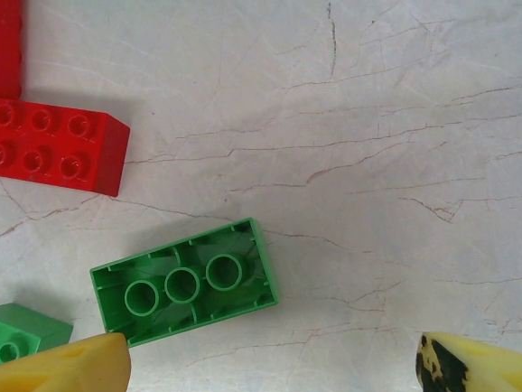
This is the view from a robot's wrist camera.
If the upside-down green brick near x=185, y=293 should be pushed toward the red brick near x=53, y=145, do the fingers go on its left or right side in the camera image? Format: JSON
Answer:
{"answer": "right"}
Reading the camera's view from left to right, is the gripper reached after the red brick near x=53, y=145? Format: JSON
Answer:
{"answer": "yes"}
